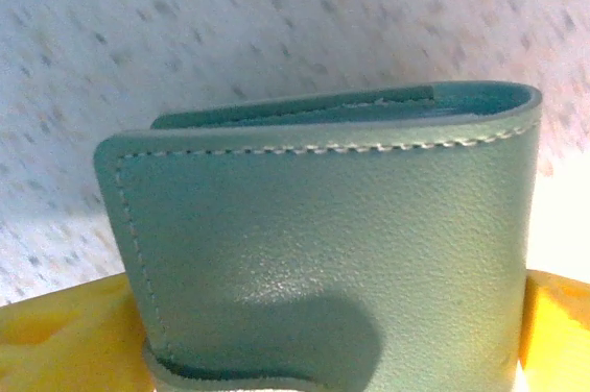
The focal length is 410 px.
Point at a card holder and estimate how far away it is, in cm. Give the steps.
Position in the image: (324, 246)
Edge pixels: (115, 236), (526, 236)
Size in the image = 526 − 115 = 411 px
Physical size ≈ 6.7 cm
Depth = focal length × physical size / size in the image = 410 × 6.7 / 411 = 6.7 cm
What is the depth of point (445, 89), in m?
0.080
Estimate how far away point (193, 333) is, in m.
0.067
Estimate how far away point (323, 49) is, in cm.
9.9
